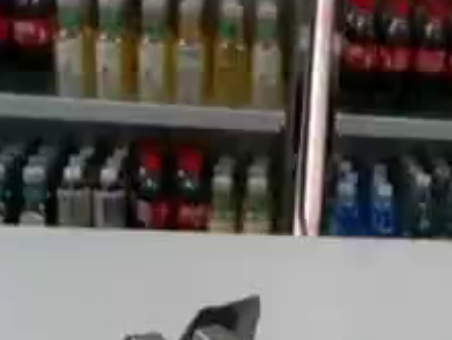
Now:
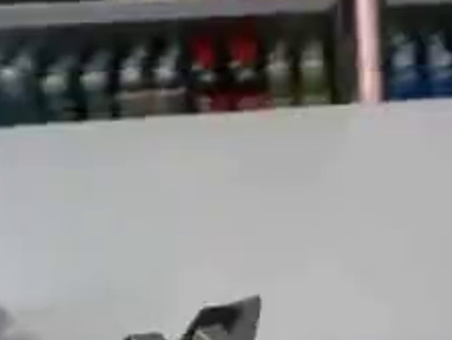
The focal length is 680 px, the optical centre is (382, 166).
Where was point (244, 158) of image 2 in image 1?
[172, 280]
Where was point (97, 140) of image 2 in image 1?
[27, 246]
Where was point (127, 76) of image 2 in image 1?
[70, 173]
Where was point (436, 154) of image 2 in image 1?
[359, 294]
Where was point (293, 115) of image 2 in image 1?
[227, 241]
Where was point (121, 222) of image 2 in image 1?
[38, 336]
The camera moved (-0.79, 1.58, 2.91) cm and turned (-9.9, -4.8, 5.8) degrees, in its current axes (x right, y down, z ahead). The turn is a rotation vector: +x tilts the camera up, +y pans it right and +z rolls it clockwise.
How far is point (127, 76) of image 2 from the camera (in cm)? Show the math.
Match in image 1: (70, 173)
Lens distortion: small
Corrected for the turn = (70, 173) rotated by (9.9, 4.8, -5.8) degrees = (130, 85)
Shift in y = 85 - 76 = 9 px, too small to triangulate
Depth by eye ≈ 131.3 cm
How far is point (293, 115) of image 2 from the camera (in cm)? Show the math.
Match in image 1: (227, 241)
Lens distortion: small
Corrected for the turn = (227, 241) rotated by (9.9, 4.8, -5.8) degrees = (289, 135)
Shift in y = 135 - 115 = 20 px
Pixels from centre = 135 - 166 = -31 px
Depth = (focal length * move down - pixels from centre * move ahead) / shift = (680 * 1.58 - (-31) * 2.91) / 20 = (1074.4 - (-90.21)) / 20 = 1164.61 / 20 = 58.2 cm
